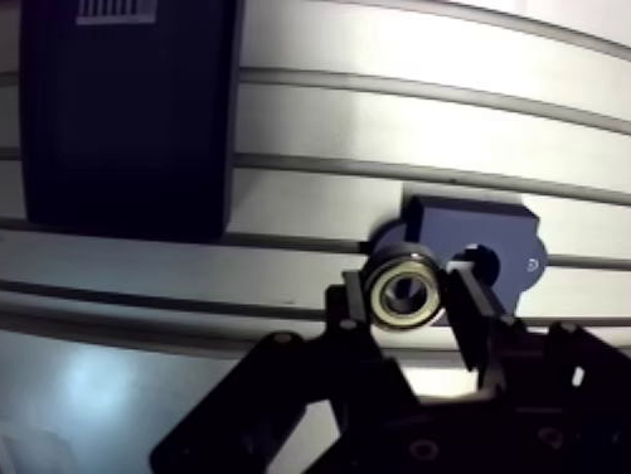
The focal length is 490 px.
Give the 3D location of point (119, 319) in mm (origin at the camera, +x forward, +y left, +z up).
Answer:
(316, 138, -58)

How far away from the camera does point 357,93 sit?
0.860 ft

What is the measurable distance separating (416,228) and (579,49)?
0.510ft

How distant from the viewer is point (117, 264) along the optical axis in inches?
11.79

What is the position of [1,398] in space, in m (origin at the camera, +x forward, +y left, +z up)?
(0.330, 0.267, -0.136)

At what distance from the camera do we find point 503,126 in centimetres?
27.0

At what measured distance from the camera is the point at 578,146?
27.4cm

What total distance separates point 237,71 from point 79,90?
98mm

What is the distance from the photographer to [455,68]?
0.26 metres

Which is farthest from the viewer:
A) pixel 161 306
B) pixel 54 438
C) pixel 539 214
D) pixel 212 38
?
pixel 54 438

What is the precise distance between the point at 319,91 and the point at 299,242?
95 mm

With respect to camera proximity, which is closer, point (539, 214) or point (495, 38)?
point (495, 38)

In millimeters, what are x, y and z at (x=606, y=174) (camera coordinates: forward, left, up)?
(281, -195, 42)

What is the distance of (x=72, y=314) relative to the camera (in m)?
0.32

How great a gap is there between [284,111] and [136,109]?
8.5cm

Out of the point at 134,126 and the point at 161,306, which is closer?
the point at 134,126

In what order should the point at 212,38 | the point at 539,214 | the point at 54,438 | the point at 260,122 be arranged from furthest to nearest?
the point at 54,438, the point at 539,214, the point at 260,122, the point at 212,38

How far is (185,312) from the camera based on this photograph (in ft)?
1.03

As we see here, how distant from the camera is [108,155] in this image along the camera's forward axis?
0.27m

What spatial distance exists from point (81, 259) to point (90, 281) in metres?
0.02

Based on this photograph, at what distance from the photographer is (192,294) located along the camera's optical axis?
0.31 m

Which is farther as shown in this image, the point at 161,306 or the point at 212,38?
the point at 161,306

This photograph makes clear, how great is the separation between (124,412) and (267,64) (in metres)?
0.27
